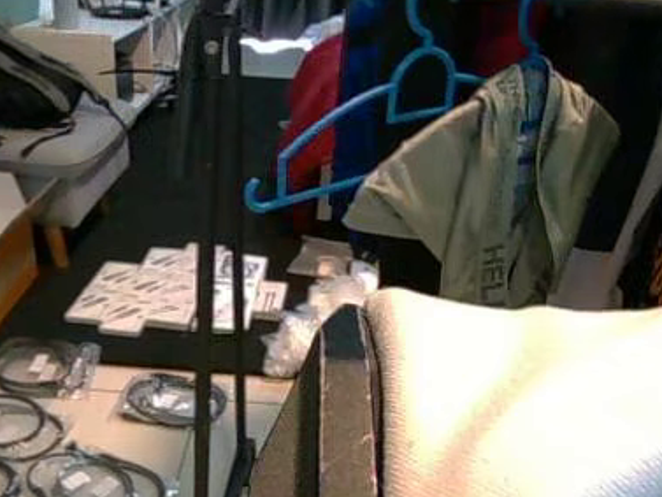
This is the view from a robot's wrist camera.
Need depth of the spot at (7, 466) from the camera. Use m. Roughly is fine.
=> It's 1.18 metres away.
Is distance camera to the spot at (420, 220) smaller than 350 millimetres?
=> Nope.
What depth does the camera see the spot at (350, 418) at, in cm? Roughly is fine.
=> 8 centimetres, roughly.
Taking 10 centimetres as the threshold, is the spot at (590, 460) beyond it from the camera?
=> Nope.
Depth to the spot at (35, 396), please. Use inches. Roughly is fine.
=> I'd say 53 inches.
